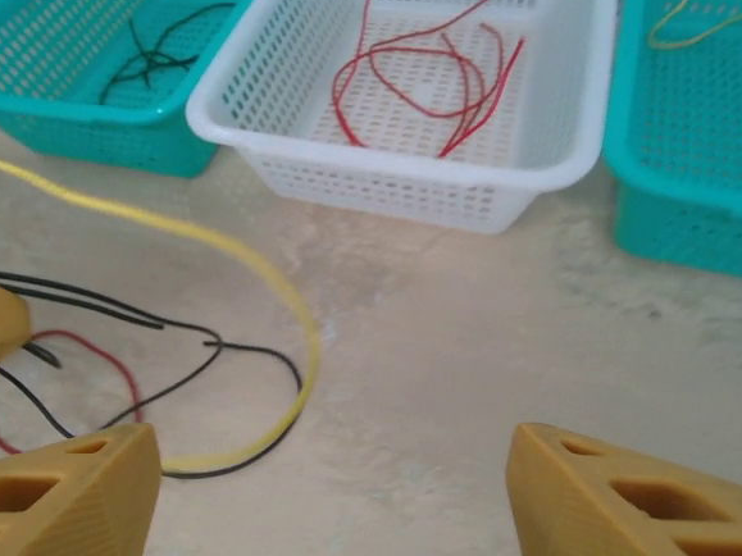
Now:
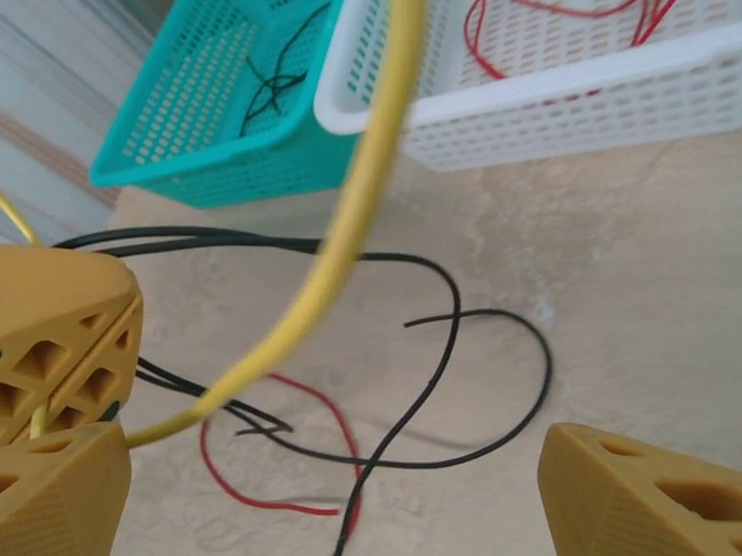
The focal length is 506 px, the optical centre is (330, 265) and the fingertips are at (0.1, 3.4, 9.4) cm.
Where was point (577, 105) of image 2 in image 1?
[392, 182]
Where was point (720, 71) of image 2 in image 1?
[483, 193]
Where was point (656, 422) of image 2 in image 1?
[381, 431]
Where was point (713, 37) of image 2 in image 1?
[480, 173]
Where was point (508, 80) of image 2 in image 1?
[349, 145]
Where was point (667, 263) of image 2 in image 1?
[421, 317]
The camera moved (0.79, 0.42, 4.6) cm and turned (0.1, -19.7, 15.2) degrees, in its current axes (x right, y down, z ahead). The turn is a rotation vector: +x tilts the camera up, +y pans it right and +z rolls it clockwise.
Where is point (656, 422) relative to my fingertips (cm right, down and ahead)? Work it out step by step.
In image 1: (381, 431)
Lens distortion: small
Without the rotation = (381, 431) rotated by (-0.1, 19.7, -15.2) degrees = (618, 405)
Shift in x = 618 − 656 = -38 px
Pixels from centre = 618 − 330 = 288 px
Depth = (focal length × move right − pixels from centre × move ahead) / shift = (506 × 0.79 − 288 × 4.6) / (-38) = (399.74 − 1324.8) / (-38) = -925.06 / (-38) = 24.3 cm
Right of the camera ≈ 15.9 cm
Down from the camera ≈ 7.6 cm
From the fingertips = (right, down, depth) − fingertips = (15.9, 7.6, 24.3) − (0.1, 3.4, 9.4) = (15.8, 4.2, 14.9) cm
Between the fingers? no
